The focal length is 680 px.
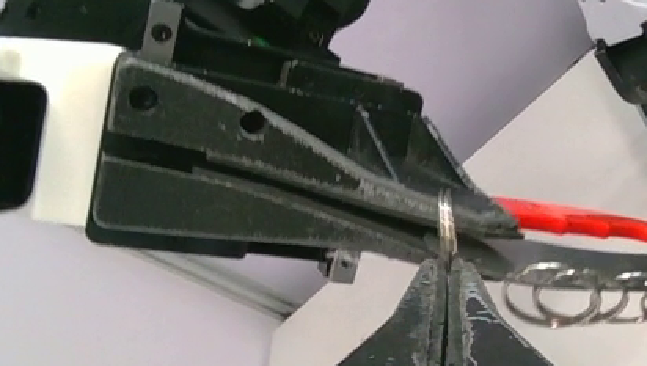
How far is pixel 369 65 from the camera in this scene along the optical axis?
88.7 cm

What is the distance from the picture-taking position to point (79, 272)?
1.02m

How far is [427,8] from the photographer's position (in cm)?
82.9

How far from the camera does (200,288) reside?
3.709ft

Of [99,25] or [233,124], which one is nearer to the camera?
[233,124]

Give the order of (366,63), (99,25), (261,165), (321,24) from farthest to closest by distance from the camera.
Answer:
(366,63) → (321,24) → (99,25) → (261,165)

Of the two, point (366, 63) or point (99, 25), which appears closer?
point (99, 25)

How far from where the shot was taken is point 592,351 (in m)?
0.56

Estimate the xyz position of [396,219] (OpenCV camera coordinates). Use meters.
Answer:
(0.021, 0.010, 0.189)

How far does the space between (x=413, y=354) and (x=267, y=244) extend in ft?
0.46

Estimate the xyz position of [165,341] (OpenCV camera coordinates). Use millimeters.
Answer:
(-220, 230, 1029)

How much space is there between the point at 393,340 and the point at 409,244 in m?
0.09

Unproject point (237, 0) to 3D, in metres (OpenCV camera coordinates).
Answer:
(-0.035, -0.078, 0.305)

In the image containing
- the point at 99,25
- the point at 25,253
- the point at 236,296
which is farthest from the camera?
the point at 236,296

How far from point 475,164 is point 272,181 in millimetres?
712

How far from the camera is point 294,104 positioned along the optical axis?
0.740 ft

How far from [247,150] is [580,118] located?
0.62 metres

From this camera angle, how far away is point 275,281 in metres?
1.16

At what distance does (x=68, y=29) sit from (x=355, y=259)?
5.41 inches

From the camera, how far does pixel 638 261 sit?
0.17 meters

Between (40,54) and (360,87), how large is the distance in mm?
98

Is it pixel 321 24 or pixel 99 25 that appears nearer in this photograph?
pixel 99 25

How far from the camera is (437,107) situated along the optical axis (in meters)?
0.92
